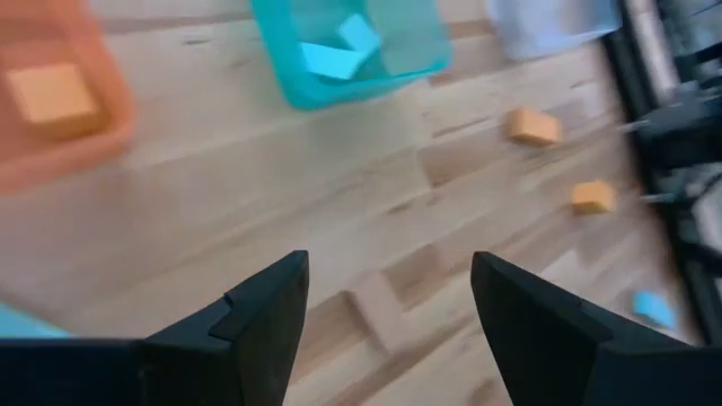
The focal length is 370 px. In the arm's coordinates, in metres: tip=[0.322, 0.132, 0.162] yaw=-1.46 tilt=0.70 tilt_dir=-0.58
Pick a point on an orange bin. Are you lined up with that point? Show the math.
Orange bin: at (49, 27)
Going straight down, the gripper lands at: (263, 269)
Error right in the picture ≈ -0.137 m
Error up in the picture ≈ 0.145 m
Picture right, in the arm's axes = (cos(yaw), sin(yaw)) = (cos(-1.46), sin(-1.46)) = (0.111, -0.994)
Picture up, in the arm's axes = (-sin(yaw), cos(yaw)) = (0.994, 0.111)
Move = error right × picture right + error up × picture up = -0.137 × (0.111, -0.994) + 0.145 × (0.994, 0.111) = (0.129, 0.152) m
Target = tip + move = (0.322, 0.132) + (0.129, 0.152) = (0.451, 0.284) m
Distance to move = √(0.129² + 0.152²) = 0.199 m
Lined up (within 0.02 m)? 0.199 ≥ 0.02, so no
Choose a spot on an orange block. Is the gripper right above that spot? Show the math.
Orange block: at (535, 128)
Going straight down, the gripper lands at: (263, 269)
Error right in the picture ≈ 0.280 m
Error up in the picture ≈ 0.151 m
Picture right, in the arm's axes = (cos(yaw), sin(yaw)) = (cos(-1.46), sin(-1.46)) = (0.111, -0.994)
Picture up, in the arm's axes = (-sin(yaw), cos(yaw)) = (0.994, 0.111)
Move = error right × picture right + error up × picture up = 0.280 × (0.111, -0.994) + 0.151 × (0.994, 0.111) = (0.181, -0.262) m
Target = tip + move = (0.322, 0.132) + (0.181, -0.262) = (0.503, -0.130) m
Distance to move = √(0.181² + (-0.262)²) = 0.318 m
Lined up (within 0.02 m)? 0.318 ≥ 0.02, so no
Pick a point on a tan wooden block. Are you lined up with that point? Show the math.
Tan wooden block: at (372, 291)
Going straight down, the gripper lands at: (263, 269)
Error right in the picture ≈ 0.089 m
Error up in the picture ≈ -0.017 m
Picture right, in the arm's axes = (cos(yaw), sin(yaw)) = (cos(-1.46), sin(-1.46)) = (0.111, -0.994)
Picture up, in the arm's axes = (-sin(yaw), cos(yaw)) = (0.994, 0.111)
Move = error right × picture right + error up × picture up = 0.089 × (0.111, -0.994) + (-0.017) × (0.994, 0.111) = (-0.007, -0.090) m
Target = tip + move = (0.322, 0.132) + (-0.007, -0.090) = (0.315, 0.042) m
Distance to move = √((-0.007)² + (-0.090)²) = 0.090 m
Lined up (within 0.02 m)? 0.090 ≥ 0.02, so no
